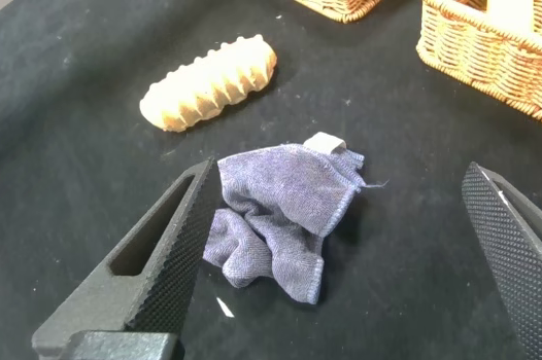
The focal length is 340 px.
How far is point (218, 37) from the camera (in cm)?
40.2
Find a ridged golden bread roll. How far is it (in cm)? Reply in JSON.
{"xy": [209, 83], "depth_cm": 32.5}
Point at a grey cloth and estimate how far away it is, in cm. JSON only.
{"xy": [292, 185], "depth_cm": 23.0}
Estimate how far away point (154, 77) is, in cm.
40.1
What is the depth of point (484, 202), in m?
0.113
